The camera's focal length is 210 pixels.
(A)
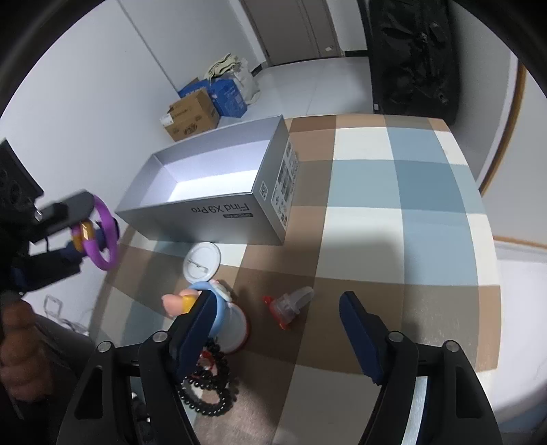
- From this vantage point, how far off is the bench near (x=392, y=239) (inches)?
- 5.5 in from the camera.
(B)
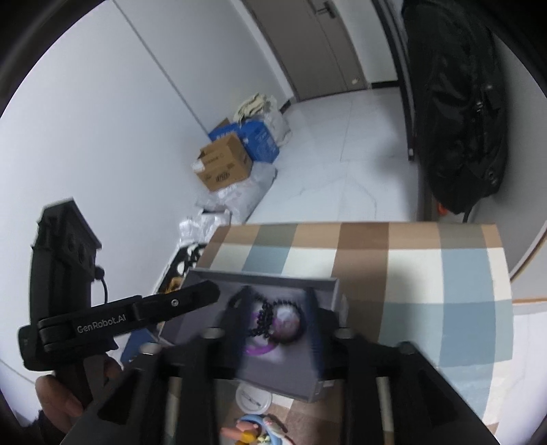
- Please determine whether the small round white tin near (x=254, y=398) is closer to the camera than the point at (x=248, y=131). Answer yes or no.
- Yes
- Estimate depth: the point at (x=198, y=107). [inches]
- Close to 42.4 in.
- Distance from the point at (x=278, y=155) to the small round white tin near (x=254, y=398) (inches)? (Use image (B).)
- 54.8 in or so.
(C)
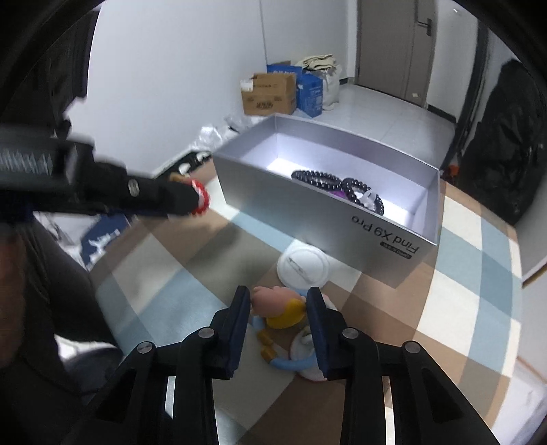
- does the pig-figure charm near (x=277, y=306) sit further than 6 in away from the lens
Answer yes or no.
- No
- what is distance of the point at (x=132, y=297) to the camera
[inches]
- I'd say 5.9 in.
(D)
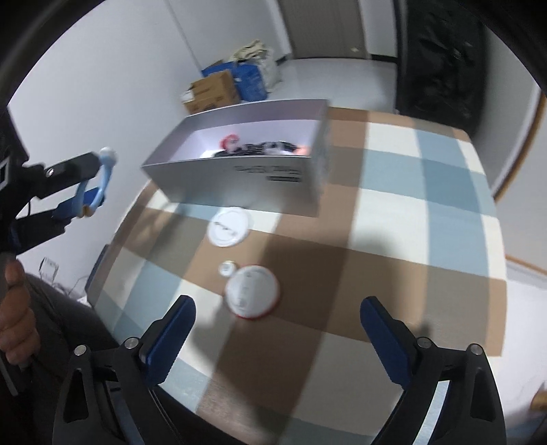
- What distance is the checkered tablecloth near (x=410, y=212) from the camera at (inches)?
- Somewhere near 5.9 in.
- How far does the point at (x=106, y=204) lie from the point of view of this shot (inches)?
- Its depth is about 28.7 in.
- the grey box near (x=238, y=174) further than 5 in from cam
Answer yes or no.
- Yes
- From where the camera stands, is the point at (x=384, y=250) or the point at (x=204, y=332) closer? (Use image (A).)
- The point at (x=204, y=332) is nearer the lens.
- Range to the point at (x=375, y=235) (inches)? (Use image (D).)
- The depth is 5.9 in.
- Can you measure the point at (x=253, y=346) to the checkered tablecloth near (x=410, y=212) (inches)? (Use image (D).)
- Looks like 6.3 in.
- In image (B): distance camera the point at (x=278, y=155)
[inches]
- It's about 53.5 in away.
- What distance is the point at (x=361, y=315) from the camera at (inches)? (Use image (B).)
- Its depth is about 7.3 in.
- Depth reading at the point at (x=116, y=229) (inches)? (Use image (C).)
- Maybe 24.0 in.
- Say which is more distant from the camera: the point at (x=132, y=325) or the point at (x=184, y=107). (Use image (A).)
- That would be the point at (x=184, y=107).
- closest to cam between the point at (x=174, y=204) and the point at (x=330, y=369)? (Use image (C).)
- The nearer one is the point at (x=330, y=369).
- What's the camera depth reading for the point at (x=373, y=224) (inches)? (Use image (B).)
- Roughly 9.5 in from the viewpoint.
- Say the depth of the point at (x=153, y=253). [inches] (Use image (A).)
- 8.4 in from the camera.
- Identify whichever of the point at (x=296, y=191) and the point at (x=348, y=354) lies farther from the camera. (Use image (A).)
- the point at (x=296, y=191)
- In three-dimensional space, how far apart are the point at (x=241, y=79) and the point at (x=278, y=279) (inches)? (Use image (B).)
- Around 72.7 in.
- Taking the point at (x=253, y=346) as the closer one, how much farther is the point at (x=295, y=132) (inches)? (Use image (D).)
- That's about 3.0 in.
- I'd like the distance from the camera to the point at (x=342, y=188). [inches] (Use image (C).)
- That's 7.5 in.
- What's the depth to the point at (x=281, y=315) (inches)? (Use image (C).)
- About 4.7 in from the camera.
